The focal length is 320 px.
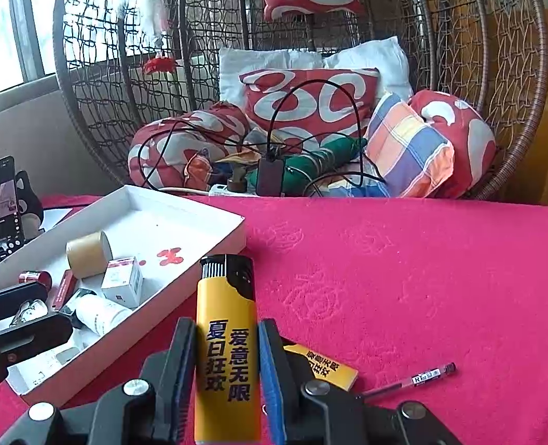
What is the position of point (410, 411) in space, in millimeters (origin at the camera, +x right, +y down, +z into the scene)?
(38, 48, 68)

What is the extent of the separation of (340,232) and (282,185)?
0.153m

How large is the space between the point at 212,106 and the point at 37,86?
48.5cm

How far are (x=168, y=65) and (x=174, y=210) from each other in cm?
43.4

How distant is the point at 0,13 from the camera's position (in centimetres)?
52.9

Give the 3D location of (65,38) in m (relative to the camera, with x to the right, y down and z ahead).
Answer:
(-0.425, -0.412, 0.494)

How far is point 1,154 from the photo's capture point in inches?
19.83

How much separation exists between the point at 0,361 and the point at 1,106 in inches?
28.22

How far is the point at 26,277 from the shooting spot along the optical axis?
310 mm

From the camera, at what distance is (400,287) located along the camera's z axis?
304mm

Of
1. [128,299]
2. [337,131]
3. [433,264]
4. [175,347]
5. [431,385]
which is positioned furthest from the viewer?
[337,131]

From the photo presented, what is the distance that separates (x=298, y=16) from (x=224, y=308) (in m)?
1.065

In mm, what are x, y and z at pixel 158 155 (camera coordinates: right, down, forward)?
(-207, -125, 548)

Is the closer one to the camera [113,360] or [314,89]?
[113,360]

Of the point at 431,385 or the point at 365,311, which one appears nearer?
the point at 431,385

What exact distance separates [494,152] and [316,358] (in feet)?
1.445

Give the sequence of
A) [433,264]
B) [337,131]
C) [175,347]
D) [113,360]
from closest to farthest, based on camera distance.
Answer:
[175,347], [113,360], [433,264], [337,131]

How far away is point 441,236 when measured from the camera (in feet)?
1.200

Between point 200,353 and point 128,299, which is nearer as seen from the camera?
point 200,353

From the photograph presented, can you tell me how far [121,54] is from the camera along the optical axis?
66.8 cm

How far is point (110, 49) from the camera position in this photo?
63.8 centimetres

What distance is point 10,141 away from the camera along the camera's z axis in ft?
1.722

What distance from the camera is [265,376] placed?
0.093 m
